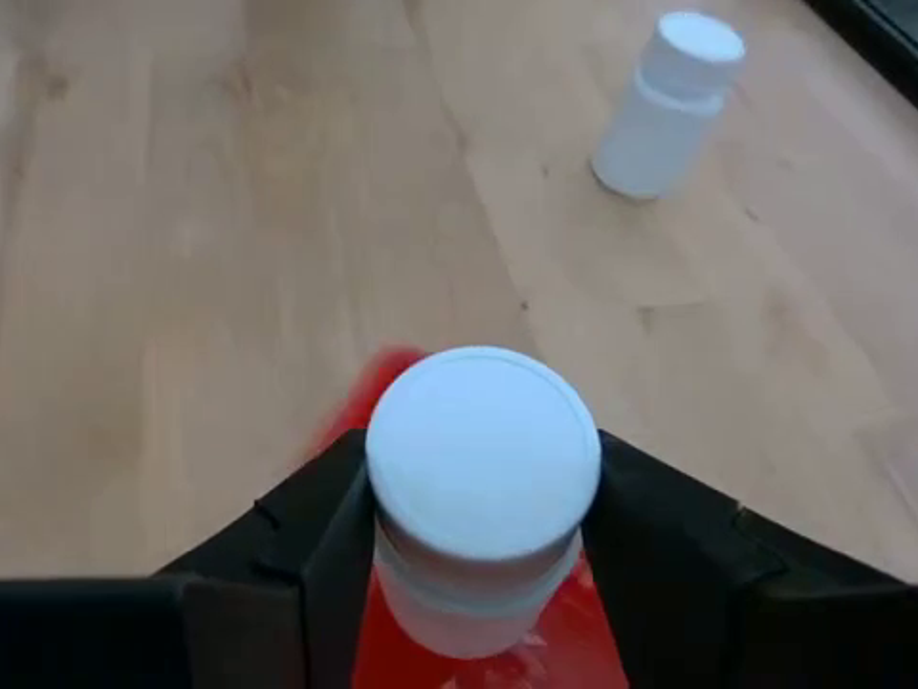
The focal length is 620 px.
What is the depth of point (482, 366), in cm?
10.3
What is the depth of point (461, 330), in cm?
22.9
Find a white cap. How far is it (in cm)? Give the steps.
Position in the image: (691, 58)
Opposite edges: (652, 38), (733, 76)
Size in the image = √((733 - 652)² + (76 - 38)²) = 89 px
Physical size ≈ 3.6 cm
Distance = focal length × physical size / size in the image = 620 × 3.6 / 89 = 25.1 cm
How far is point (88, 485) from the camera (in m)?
0.179
